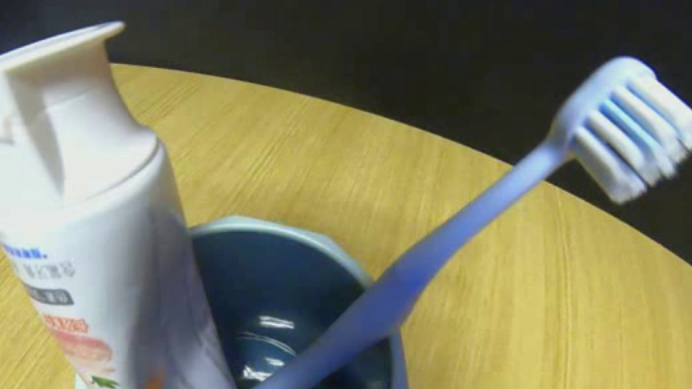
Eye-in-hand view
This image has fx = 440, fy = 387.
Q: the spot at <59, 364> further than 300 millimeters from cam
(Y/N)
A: N
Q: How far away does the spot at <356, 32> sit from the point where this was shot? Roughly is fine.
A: about 32 centimeters
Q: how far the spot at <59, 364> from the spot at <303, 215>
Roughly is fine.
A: about 18 centimeters
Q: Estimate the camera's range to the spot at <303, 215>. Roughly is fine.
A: about 27 centimeters
